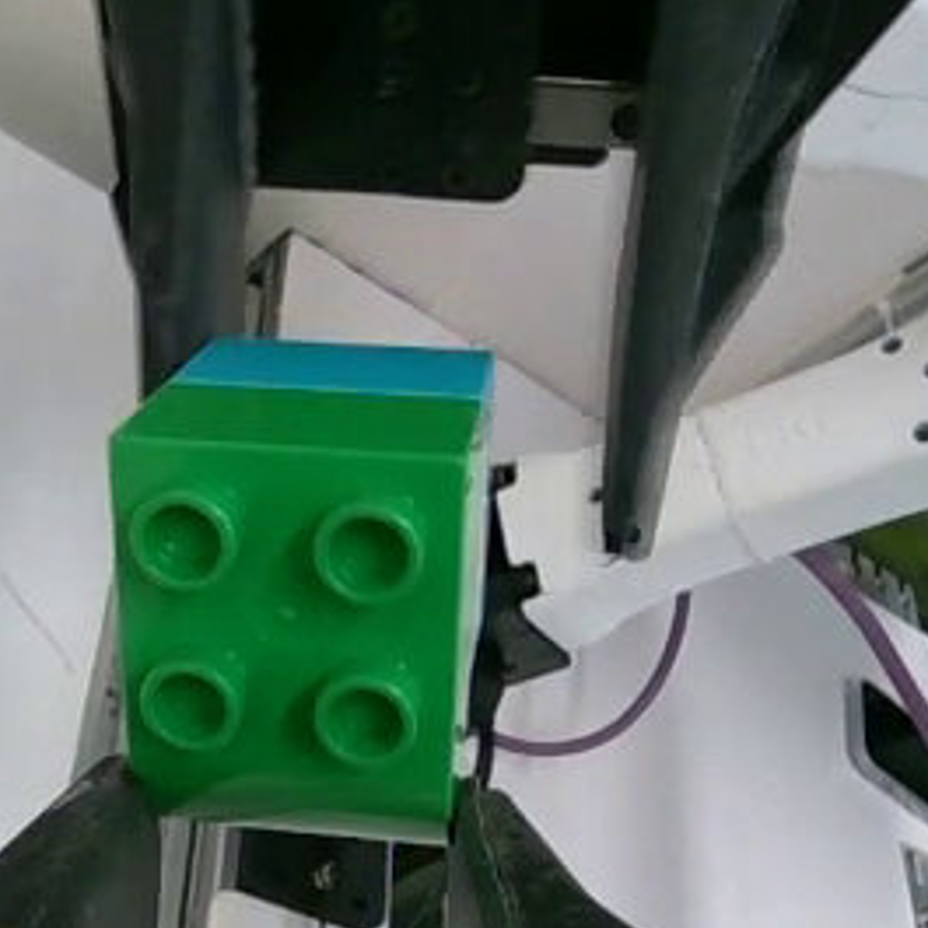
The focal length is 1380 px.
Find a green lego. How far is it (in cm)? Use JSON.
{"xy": [299, 520], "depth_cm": 12.0}
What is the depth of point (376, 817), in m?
0.13
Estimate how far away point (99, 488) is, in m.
0.61
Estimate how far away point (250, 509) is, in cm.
12.0
